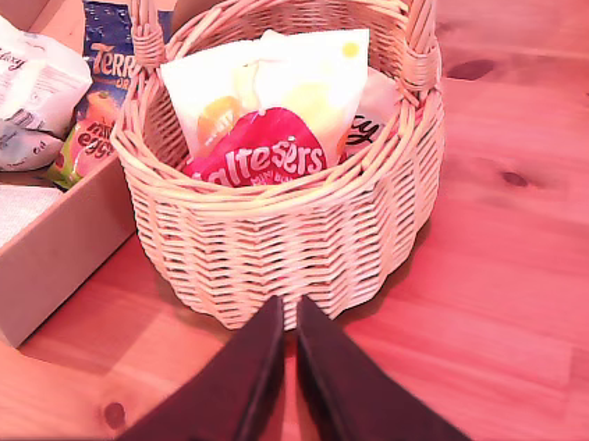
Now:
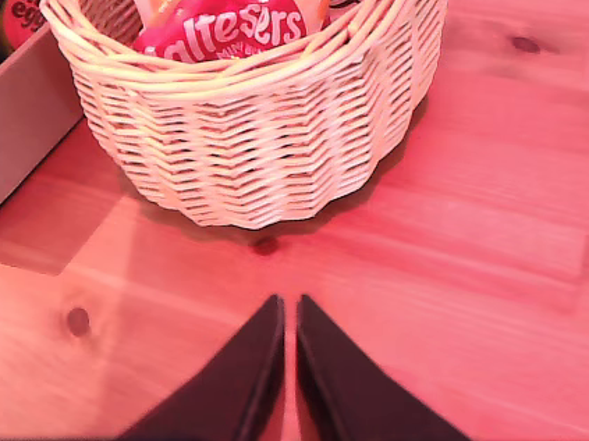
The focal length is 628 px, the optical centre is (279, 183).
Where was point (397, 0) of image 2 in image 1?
[401, 142]
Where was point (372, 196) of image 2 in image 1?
[381, 307]
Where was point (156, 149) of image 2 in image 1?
[198, 258]
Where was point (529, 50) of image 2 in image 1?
[518, 184]
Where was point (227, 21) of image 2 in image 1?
[261, 154]
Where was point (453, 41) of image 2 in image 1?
[451, 174]
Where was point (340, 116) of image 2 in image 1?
[354, 234]
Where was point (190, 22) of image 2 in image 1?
[231, 154]
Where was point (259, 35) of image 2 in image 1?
[287, 166]
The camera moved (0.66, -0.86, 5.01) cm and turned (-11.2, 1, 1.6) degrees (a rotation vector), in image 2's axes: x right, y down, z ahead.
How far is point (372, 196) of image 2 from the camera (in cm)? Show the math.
Same point in image 1: (381, 307)
Lens distortion: small
Corrected for the turn = (381, 307) rotated by (11.2, -1, -1.6) degrees = (370, 180)
Shift in y = 180 − 196 = -16 px
Pixels from centre = 180 − 183 = -3 px
Depth = (focal length × move down − pixels from centre × move ahead) ÷ shift = (628 × (-0.86) − (-3) × 5.01) ÷ (-16) = (-540.08 − (-15.03)) ÷ (-16) = -525.05 ÷ (-16) = 32.8 cm
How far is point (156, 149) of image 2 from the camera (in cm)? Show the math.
Same point in image 1: (198, 258)
Lens distortion: small
Corrected for the turn = (198, 258) rotated by (11.2, -1, -1.6) degrees = (188, 137)
Shift in x = 188 − 156 = 32 px
Pixels from centre = 188 − 279 = -91 px
Depth = (focal length × move right − pixels from centre × move ahead) ÷ shift = (628 × 0.66 − (-91) × 5.01) ÷ 32 = (414.48 − (-455.91)) ÷ 32 = 870.39 ÷ 32 = 27.2 cm
